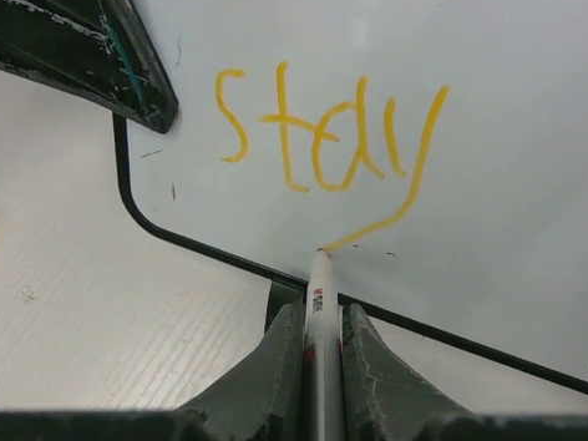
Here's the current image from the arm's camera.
between the spot at pixel column 429, row 183 and the spot at pixel column 92, row 295 which is further from camera spot at pixel column 92, row 295
Need the farther of the spot at pixel column 406, row 391 and the spot at pixel column 128, row 130 from the camera. spot at pixel column 128, row 130
Quick one: depth of the spot at pixel column 498, row 226? In m, please. Leave out the unit. 0.20
Check whether the distance from the camera to the spot at pixel column 157, row 369 exceeds 0.6 m. Reply YES or NO. NO.
How far away from the viewer does the spot at pixel column 487, row 343 sit? In m, please. Leave out the unit. 0.23
